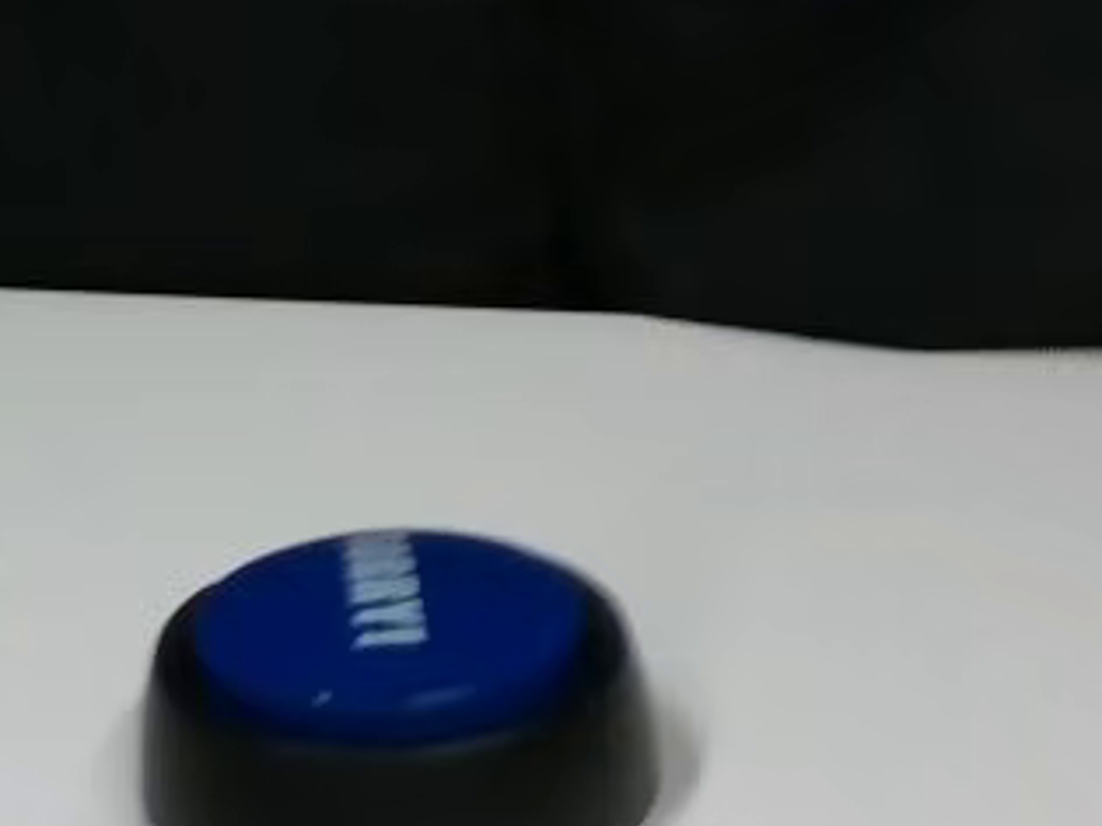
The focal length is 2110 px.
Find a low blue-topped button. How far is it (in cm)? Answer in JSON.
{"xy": [397, 635], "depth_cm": 33.3}
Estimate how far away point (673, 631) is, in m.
0.400
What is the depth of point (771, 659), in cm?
38.8
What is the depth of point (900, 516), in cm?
43.6
